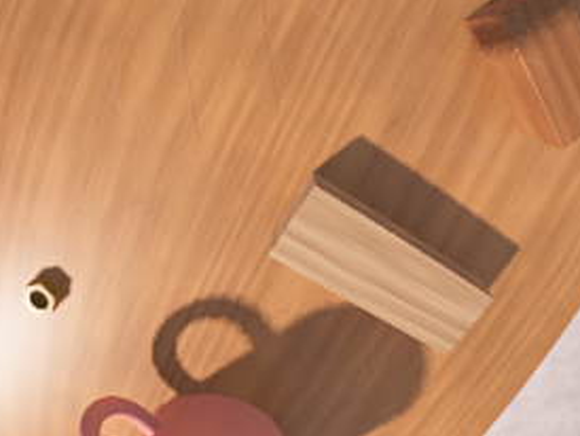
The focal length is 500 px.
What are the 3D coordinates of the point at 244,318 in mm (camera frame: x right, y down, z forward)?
(-21, 46, 226)

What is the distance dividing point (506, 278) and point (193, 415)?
16.5cm

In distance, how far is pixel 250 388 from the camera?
0.784ft

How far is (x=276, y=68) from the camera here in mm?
190

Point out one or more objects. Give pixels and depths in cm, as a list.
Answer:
- block [377,265]: 19.5 cm
- nut [39,301]: 22.0 cm

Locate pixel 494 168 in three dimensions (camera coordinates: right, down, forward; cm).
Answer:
(8.9, -2.2, 20.4)

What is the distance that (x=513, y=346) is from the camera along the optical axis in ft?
0.767

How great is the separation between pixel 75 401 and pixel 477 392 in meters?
0.220

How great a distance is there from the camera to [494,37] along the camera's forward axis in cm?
16.3

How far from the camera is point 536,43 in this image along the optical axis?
151 mm

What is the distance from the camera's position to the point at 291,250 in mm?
192

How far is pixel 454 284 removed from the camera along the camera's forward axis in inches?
7.79

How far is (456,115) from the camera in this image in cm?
19.6
